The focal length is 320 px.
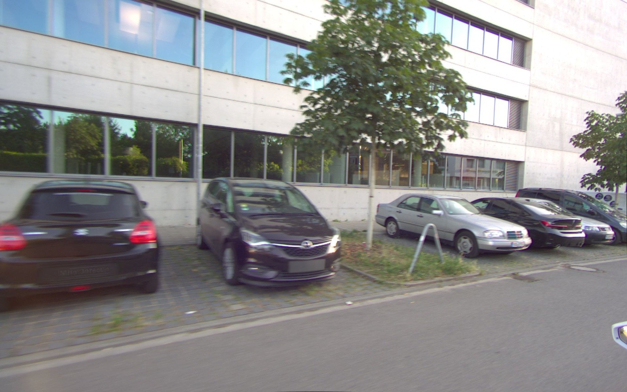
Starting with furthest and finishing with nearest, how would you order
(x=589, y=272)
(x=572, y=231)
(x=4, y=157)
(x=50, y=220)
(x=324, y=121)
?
(x=4, y=157), (x=572, y=231), (x=589, y=272), (x=324, y=121), (x=50, y=220)

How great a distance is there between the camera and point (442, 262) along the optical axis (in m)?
6.38

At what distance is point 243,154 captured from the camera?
15480 mm

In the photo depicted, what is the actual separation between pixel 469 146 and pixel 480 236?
11346 mm

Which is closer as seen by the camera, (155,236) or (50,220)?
(50,220)

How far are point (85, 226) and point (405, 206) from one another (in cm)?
873

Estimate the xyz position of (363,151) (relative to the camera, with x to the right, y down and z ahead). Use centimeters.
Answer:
(102, -97, 689)

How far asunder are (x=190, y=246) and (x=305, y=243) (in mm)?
3860

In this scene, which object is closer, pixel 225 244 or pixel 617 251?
pixel 225 244

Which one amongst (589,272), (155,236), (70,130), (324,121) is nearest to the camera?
(155,236)

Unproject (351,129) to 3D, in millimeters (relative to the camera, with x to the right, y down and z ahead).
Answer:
(701, -1310, 6384)

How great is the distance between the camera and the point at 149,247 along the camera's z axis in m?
4.05

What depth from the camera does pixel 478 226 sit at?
7.59 meters

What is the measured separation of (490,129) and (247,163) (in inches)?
529

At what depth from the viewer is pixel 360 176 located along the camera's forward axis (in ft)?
140

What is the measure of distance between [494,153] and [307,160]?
14.9 metres

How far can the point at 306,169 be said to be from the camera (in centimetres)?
3424

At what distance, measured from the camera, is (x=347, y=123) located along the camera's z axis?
21.1ft

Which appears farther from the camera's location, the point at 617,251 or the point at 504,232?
the point at 617,251

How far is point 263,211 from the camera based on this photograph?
5.44m

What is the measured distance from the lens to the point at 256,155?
1848cm

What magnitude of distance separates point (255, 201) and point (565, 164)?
898 inches

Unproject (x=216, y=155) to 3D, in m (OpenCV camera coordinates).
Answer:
(-4.97, -2.08, 15.99)
